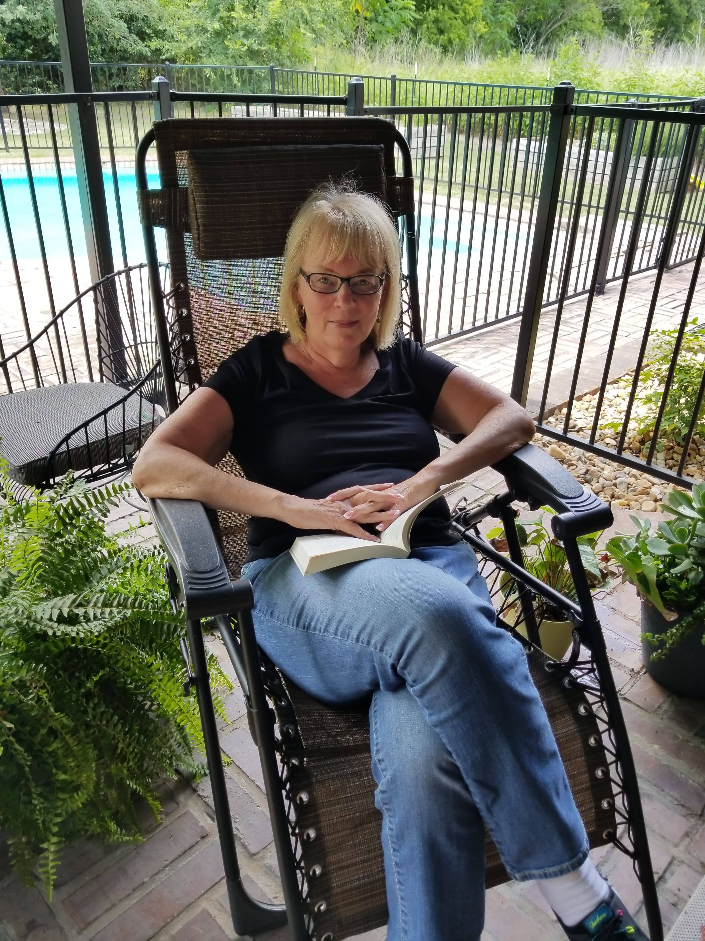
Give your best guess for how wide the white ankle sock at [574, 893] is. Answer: ~8 cm
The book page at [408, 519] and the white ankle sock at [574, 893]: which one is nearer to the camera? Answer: the white ankle sock
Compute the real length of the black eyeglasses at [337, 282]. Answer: ~13 cm
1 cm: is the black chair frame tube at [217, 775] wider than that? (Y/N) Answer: Y
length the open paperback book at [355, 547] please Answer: ~25 cm
